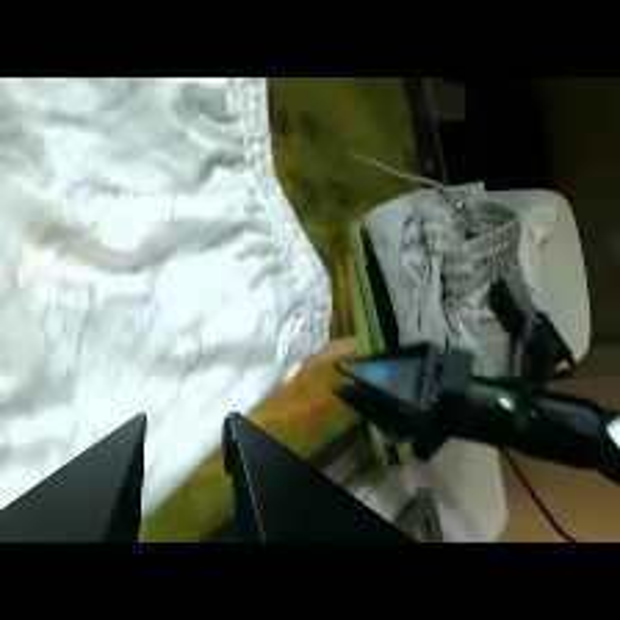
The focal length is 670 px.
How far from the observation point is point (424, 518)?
78.5cm

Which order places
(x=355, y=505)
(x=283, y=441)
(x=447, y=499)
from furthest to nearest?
1. (x=447, y=499)
2. (x=283, y=441)
3. (x=355, y=505)

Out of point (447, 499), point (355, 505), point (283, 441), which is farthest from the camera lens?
point (447, 499)

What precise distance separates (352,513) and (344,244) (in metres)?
0.663

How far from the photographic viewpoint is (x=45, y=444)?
0.332 metres

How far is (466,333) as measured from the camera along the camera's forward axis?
820 mm

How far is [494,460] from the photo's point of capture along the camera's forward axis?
3.348 feet

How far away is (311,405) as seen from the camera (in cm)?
64.0

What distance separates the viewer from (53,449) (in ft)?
1.092

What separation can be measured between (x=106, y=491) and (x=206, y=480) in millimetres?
408

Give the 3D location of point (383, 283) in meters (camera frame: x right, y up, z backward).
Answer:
(0.108, 0.043, -0.737)

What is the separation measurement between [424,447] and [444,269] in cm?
23.5

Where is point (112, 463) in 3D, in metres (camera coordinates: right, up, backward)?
(-0.034, -0.027, -0.128)

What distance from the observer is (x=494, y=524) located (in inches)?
39.57

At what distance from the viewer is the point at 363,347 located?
70.1 cm

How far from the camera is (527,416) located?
0.506 meters

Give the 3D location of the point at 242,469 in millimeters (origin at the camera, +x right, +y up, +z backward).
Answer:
(-9, -30, -137)

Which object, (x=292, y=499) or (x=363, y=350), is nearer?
(x=292, y=499)

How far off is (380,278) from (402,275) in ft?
0.122

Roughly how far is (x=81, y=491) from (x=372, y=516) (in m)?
0.050

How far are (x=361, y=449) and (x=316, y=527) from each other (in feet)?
2.031

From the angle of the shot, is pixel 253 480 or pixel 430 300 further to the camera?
pixel 430 300

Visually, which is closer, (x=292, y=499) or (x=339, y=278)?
(x=292, y=499)
